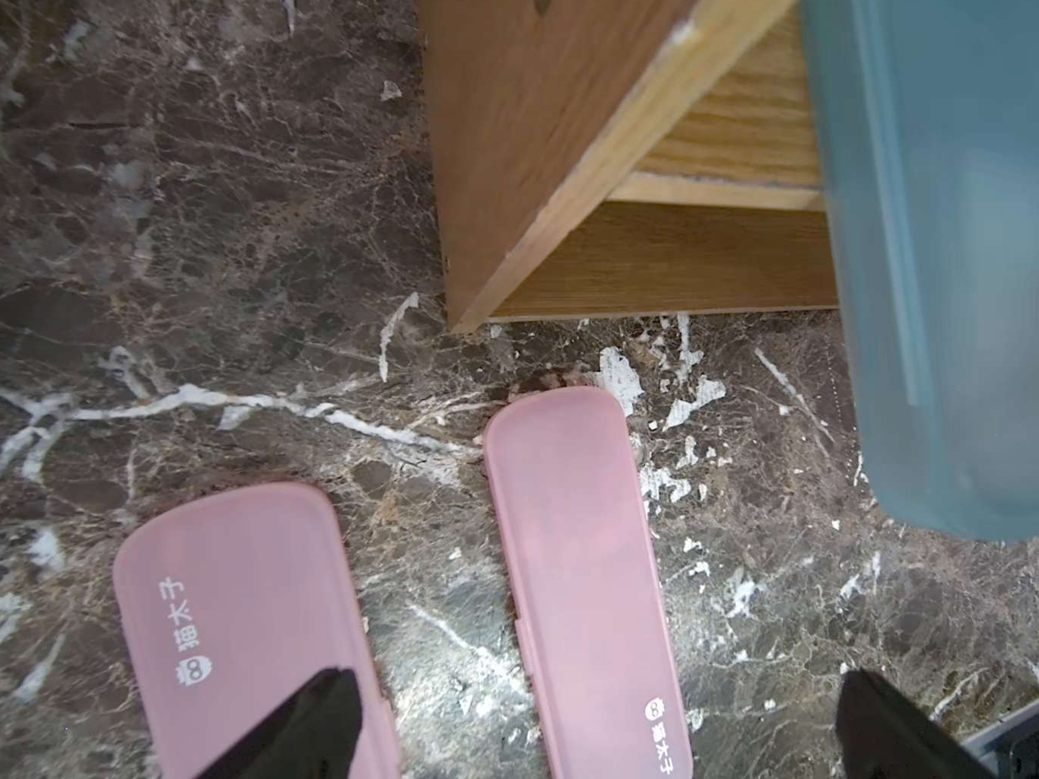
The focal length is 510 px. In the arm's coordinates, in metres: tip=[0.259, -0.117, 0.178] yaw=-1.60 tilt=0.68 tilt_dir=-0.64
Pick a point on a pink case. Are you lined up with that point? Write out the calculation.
Pink case: at (560, 455)
Where the gripper would land if lowered vertically: (449, 543)
Offset right in the image ≈ 0.049 m
Offset up in the image ≈ 0.039 m
Image right, in the arm's axes = (cos(yaw), sin(yaw)) = (cos(-1.60), sin(-1.60)) = (-0.029, -1.000)
Image up, in the arm's axes = (-sin(yaw), cos(yaw)) = (1.000, -0.029)
Move = offset right * image right + offset up * image up = 0.049 * (-0.029, -1.000) + 0.039 * (1.000, -0.029) = (0.038, -0.050) m
Target = tip + move = (0.259, -0.117) + (0.038, -0.050) = (0.297, -0.167) m
Length of the move = sqrt(0.038^2 + (-0.050)^2) = 0.063 m
Lined up (within 0.02 m)? 0.063 >= 0.02, so no
